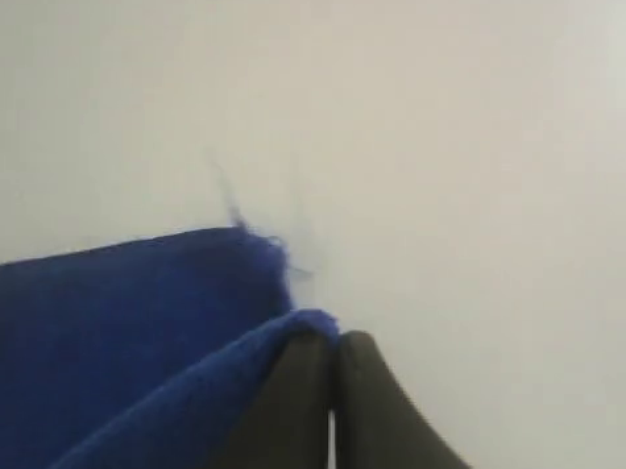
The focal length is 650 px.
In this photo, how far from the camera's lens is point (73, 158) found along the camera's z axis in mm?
289

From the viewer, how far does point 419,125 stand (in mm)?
257

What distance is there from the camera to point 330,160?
0.858ft

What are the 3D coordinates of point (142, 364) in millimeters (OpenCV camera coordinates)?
(-65, 49, 253)

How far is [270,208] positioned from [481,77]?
0.327 ft

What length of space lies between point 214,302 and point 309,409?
170mm

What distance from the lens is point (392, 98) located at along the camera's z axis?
0.263 metres

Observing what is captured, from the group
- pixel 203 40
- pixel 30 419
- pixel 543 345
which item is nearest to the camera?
pixel 543 345

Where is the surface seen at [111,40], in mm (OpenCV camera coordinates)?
(-94, -90, 303)

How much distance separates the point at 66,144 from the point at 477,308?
191mm

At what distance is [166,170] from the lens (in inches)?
10.91

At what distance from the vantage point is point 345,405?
0.093 meters

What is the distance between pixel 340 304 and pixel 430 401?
1.84 inches

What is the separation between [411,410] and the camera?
0.090 metres

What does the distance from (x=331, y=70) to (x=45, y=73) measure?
13.6cm

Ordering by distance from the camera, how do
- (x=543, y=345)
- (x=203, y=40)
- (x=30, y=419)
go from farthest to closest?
(x=203, y=40) → (x=30, y=419) → (x=543, y=345)

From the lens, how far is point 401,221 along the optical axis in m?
0.247

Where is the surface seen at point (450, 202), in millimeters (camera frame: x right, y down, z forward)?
(52, -12, 245)

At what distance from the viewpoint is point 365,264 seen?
0.246m

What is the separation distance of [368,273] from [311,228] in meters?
0.029

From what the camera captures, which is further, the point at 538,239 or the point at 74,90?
the point at 74,90

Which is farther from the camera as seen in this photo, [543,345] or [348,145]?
[348,145]

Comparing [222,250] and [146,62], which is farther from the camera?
[146,62]
